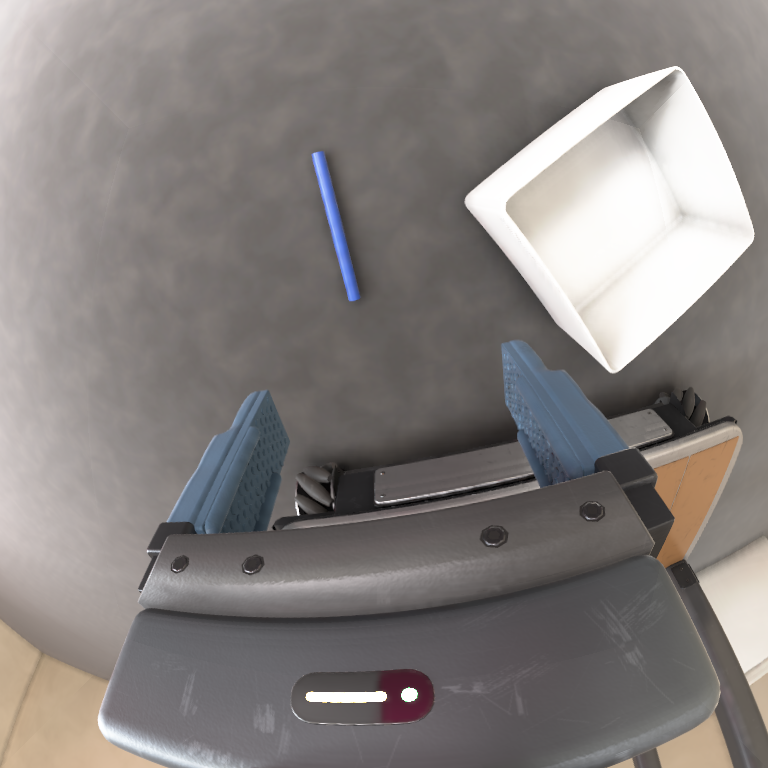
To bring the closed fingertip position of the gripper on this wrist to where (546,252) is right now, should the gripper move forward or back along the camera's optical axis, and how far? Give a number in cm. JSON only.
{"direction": "forward", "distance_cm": 19.6}

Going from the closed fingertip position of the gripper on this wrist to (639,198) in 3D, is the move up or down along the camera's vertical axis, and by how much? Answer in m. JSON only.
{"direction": "up", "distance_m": 0.208}

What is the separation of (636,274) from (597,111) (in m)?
0.19

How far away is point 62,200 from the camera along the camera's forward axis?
30.0cm

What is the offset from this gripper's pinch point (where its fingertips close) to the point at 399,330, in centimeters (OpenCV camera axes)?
(1.4, -6.1, 24.2)

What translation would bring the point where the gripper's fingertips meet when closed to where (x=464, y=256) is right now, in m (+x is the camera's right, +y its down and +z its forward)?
(0.078, -0.132, 0.203)

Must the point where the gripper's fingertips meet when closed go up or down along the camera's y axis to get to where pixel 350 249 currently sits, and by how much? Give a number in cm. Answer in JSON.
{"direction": "up", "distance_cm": 13.6}

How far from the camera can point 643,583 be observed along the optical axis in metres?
0.04

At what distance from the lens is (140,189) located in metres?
0.31

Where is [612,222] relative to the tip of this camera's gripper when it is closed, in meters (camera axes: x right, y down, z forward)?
(0.244, -0.178, 0.176)

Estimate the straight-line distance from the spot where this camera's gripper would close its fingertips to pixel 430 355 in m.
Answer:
0.26

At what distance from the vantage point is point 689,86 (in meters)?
0.16

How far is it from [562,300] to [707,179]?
220 millimetres

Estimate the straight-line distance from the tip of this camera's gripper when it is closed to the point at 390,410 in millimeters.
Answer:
291

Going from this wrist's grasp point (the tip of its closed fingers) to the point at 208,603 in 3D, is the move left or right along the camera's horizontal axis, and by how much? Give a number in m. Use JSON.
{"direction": "left", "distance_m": 0.033}

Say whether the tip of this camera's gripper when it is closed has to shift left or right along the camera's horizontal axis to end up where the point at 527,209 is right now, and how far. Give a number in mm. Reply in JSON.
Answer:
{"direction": "right", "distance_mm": 140}

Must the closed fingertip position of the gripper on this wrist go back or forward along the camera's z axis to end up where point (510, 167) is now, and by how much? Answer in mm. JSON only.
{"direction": "forward", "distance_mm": 122}

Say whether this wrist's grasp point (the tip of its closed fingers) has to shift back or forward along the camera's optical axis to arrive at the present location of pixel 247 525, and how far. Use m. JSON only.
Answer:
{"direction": "back", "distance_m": 0.045}

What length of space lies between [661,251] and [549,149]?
20.5 cm

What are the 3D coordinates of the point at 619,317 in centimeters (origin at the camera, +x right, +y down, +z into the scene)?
(23.3, -6.6, 32.0)
